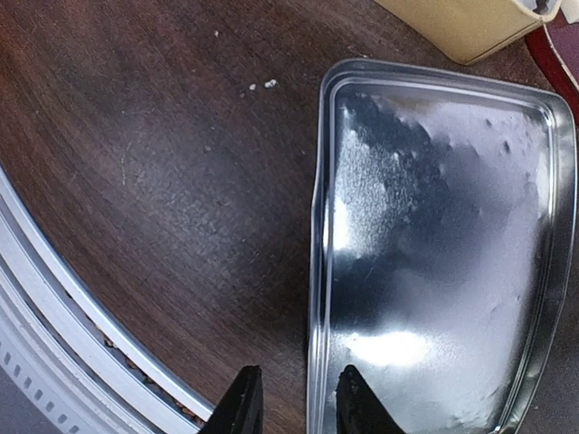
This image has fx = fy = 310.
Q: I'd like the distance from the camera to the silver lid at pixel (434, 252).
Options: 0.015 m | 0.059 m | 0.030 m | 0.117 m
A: 0.117 m
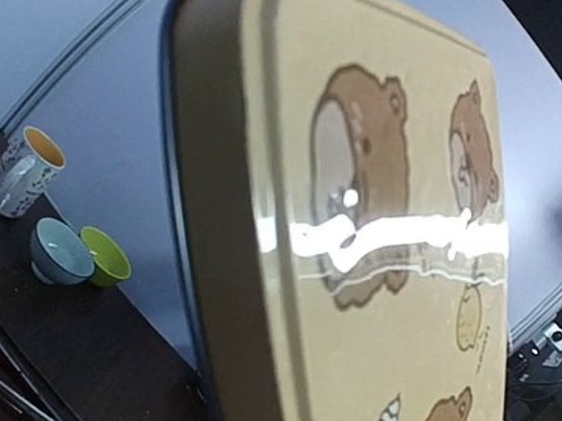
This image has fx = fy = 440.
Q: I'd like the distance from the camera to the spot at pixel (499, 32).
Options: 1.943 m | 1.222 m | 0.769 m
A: 0.769 m
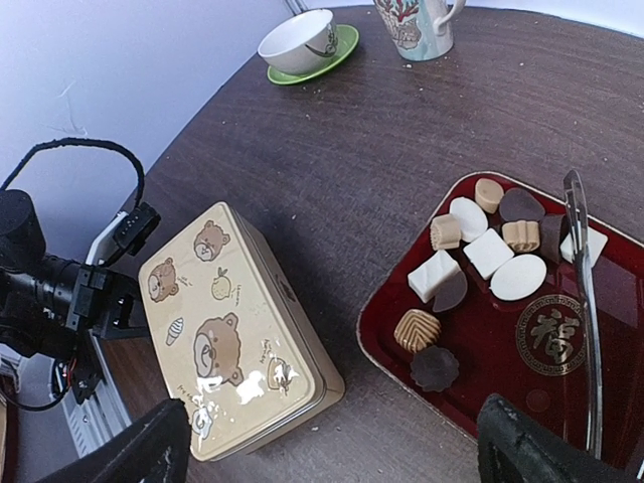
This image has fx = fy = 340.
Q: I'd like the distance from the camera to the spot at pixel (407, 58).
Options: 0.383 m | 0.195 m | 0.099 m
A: 0.383 m
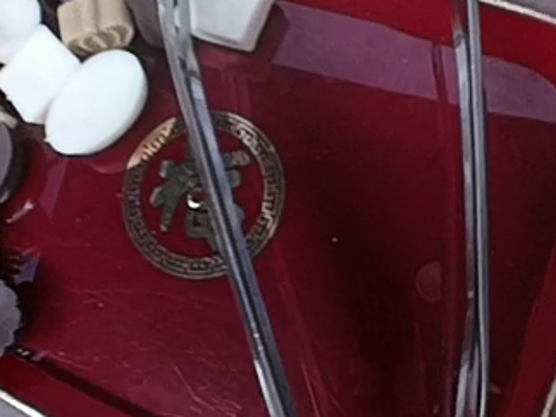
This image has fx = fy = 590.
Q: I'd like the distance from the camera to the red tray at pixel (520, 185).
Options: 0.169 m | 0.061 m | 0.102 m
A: 0.169 m
